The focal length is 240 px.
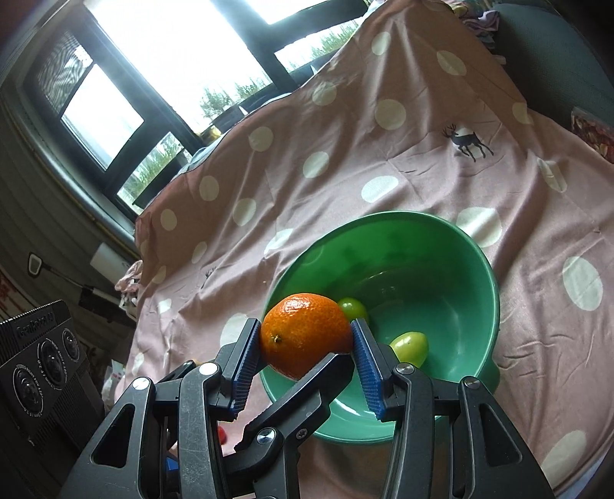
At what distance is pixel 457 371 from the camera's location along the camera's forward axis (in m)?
0.151

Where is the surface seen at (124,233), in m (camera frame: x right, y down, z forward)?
(-1.054, -0.170, 1.065)

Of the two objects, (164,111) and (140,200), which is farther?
(140,200)

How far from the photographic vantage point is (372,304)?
25.2cm

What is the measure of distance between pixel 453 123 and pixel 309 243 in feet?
1.190

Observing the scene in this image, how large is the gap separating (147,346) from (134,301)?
305mm

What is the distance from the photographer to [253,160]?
1.793 ft

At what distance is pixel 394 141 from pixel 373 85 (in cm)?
15.1

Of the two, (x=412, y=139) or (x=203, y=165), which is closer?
(x=412, y=139)

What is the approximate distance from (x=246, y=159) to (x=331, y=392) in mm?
590

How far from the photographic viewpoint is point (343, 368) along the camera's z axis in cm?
9.2

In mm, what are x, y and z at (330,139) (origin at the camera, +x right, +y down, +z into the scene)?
(54, -276, 476)

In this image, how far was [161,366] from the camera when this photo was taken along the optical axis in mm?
400

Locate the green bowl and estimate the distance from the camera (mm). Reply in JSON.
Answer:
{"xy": [453, 245], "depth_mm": 174}

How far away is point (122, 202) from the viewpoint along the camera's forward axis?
1.166 meters

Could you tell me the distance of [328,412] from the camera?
7.7 centimetres

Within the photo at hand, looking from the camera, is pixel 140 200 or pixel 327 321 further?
pixel 140 200

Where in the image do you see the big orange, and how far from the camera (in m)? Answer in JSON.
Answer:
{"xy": [304, 334], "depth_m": 0.100}

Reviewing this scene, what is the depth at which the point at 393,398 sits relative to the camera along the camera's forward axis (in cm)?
6.8
